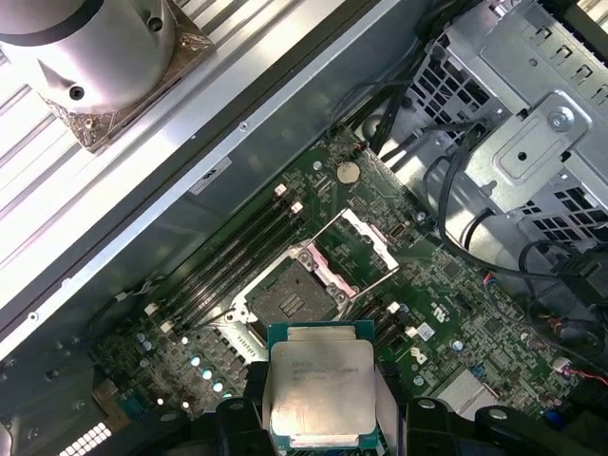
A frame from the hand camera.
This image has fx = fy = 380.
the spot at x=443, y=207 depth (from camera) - 11.3 inches
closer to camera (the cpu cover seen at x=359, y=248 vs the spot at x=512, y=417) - the spot at x=512, y=417
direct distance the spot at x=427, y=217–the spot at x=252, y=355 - 7.6 inches
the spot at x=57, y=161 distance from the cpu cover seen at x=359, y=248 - 12.0 inches
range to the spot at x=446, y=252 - 12.9 inches
